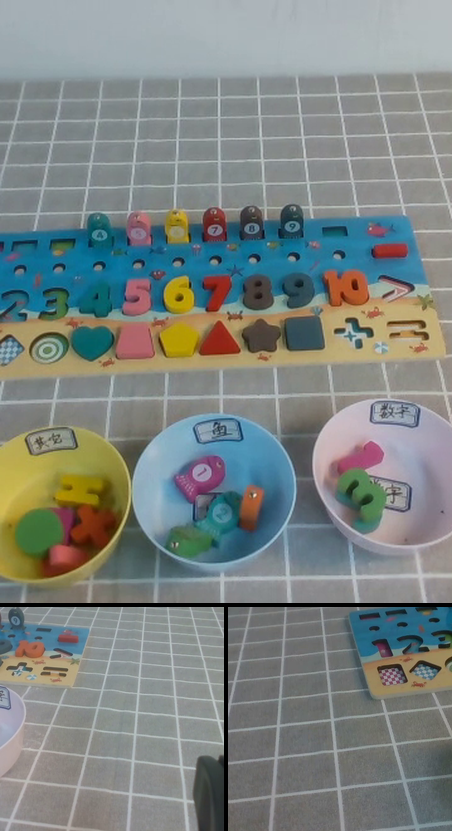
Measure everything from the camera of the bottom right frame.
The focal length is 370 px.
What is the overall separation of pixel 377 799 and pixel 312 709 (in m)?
0.120

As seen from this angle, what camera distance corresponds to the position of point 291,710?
0.348 meters

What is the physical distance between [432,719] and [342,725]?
7.8 centimetres

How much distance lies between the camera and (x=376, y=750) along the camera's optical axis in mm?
298

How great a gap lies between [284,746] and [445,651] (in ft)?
0.659

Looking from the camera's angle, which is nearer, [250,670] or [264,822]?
[264,822]

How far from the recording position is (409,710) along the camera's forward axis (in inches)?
13.11

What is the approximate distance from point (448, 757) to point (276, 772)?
133 mm

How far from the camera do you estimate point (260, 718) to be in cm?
34.2

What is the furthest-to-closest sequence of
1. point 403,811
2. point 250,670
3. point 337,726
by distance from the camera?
1. point 250,670
2. point 337,726
3. point 403,811

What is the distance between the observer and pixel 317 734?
319 mm

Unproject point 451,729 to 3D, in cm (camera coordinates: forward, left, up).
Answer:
(31.0, -9.2, -0.8)

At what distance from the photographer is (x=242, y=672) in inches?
15.97

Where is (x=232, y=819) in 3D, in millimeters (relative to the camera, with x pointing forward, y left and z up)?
(260, 74, -70)

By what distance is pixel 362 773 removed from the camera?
282 mm

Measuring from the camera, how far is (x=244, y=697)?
0.370m

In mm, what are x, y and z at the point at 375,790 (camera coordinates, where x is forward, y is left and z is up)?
(268, -25, -51)

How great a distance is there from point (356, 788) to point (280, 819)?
0.058 m

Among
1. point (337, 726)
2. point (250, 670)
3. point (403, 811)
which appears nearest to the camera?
point (403, 811)

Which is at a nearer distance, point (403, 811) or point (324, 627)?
point (403, 811)

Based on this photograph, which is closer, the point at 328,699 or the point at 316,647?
the point at 328,699

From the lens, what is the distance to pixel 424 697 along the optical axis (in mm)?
345

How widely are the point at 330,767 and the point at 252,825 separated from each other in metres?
0.070
